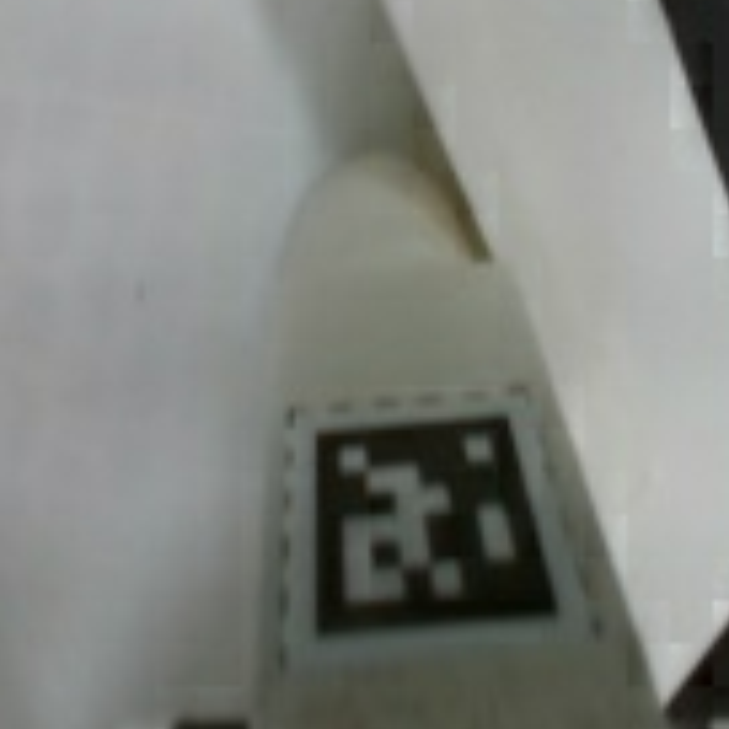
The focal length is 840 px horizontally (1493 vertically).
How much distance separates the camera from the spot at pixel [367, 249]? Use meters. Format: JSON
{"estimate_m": 0.125}
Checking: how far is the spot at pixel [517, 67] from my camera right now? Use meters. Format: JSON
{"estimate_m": 0.106}
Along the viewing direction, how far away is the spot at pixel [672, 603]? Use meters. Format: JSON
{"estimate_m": 0.126}
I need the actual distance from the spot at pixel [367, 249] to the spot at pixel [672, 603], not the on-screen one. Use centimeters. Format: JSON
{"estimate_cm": 5.4}
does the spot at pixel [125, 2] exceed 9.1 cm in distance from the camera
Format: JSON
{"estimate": true}
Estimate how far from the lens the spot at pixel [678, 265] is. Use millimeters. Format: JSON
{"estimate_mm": 114}
